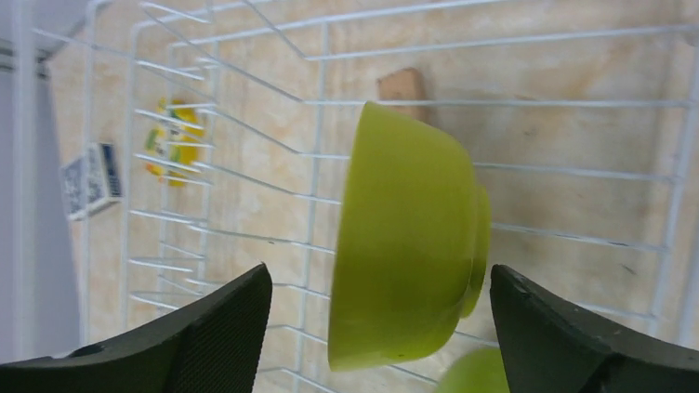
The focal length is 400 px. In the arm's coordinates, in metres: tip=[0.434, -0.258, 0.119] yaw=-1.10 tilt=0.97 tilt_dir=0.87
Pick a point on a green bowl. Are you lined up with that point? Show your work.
Green bowl: pixel (402, 233)
Where the gripper would land if lowered vertically: (381, 275)
Offset right in the image ~ 0.018 m
Offset up in the image ~ 0.016 m
Image right, in the arm's axes = (cos(yaw), sin(yaw)) = (cos(-1.10), sin(-1.10)) = (0.454, -0.891)
Image up, in the arm's axes = (-sin(yaw), cos(yaw)) = (0.891, 0.454)
Move = offset right * image right + offset up * image up = 0.018 * (0.454, -0.891) + 0.016 * (0.891, 0.454) = (0.022, -0.009) m
Target = tip + move = (0.434, -0.258) + (0.022, -0.009) = (0.456, -0.267) m
Length of the move = sqrt(0.022**2 + (-0.009)**2) = 0.024 m
Lined up (within 0.02 m)? 0.024 >= 0.02, so no
